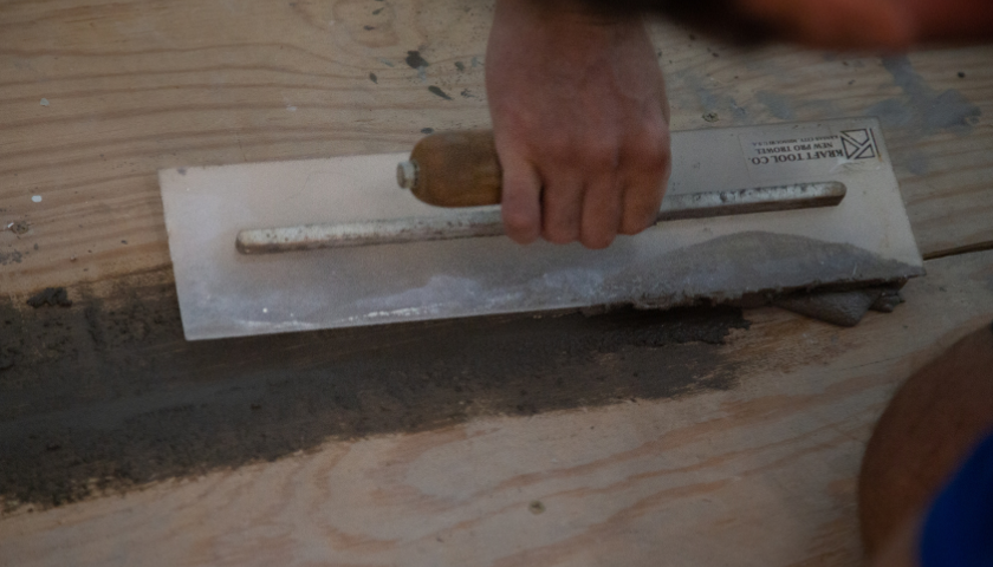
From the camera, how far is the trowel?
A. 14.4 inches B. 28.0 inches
B
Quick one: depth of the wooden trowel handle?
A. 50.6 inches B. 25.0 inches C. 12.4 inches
B
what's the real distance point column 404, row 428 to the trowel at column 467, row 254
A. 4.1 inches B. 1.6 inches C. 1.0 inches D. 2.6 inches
A
